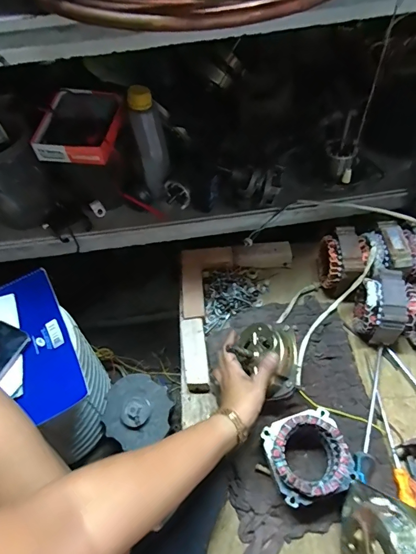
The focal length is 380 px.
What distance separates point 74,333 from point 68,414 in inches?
6.60

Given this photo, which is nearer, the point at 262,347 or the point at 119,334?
the point at 262,347

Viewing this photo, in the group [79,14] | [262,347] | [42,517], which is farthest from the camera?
[262,347]

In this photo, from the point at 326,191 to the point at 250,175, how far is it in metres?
0.159

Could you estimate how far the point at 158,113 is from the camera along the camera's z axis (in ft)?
2.339

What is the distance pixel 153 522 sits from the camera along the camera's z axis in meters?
0.370

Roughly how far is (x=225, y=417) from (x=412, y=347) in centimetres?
38.9

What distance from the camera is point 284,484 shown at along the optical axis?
504mm

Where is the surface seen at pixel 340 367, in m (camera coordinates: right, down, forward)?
(0.225, 0.153, 0.648)

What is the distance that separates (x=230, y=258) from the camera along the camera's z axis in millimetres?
776

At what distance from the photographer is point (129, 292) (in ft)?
3.454

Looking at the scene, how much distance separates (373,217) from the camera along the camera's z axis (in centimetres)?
80.5

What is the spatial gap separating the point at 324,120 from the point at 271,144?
0.133 m

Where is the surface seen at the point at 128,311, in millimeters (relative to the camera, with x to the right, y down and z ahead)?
(-221, 96, 1067)

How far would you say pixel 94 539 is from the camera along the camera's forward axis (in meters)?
0.318

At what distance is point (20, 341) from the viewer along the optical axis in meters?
0.700

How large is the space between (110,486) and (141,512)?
39mm

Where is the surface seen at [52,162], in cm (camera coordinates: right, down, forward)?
(-27.6, -20.3, 67.8)

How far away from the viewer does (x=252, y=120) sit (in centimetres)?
77.0

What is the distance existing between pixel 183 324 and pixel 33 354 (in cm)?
27.8

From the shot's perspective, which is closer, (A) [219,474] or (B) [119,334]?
(A) [219,474]

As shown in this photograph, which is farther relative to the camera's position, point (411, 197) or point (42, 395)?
point (411, 197)

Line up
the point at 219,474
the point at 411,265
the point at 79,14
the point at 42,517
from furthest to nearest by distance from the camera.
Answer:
the point at 411,265 > the point at 219,474 > the point at 79,14 > the point at 42,517
